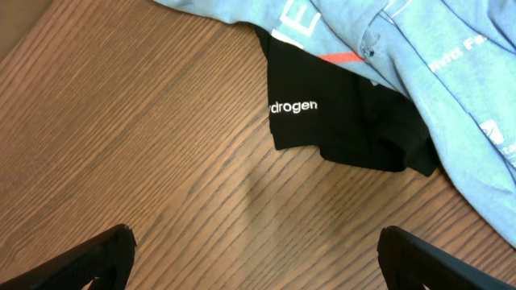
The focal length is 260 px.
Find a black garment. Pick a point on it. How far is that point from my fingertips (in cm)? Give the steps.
Where the fingertips would meet: pixel (255, 239), depth ≈ 9.5 cm
Black garment: pixel (364, 126), depth ≈ 21.0 cm
Ahead = object depth - fingertip depth = 21.0 - 9.5 = 11.5 cm
Right of the fingertips ≈ 8.8 cm
Down from the fingertips ≈ -4.9 cm
Straight-line distance = √(ahead² + right² + down²) = √(11.5² + 8.8² + (-4.9)²) = 15.3 cm
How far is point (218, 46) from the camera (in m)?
0.25
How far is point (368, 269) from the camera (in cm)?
21.5
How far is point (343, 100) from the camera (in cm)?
21.4
